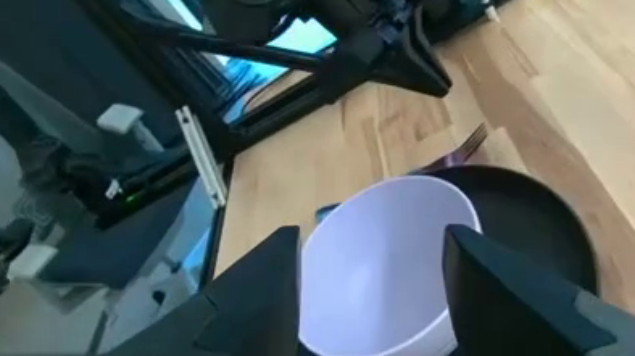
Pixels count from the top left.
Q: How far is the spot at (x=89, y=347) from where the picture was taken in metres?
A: 2.3 meters
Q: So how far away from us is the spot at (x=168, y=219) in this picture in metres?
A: 1.7 meters
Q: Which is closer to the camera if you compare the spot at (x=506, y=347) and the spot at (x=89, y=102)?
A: the spot at (x=506, y=347)
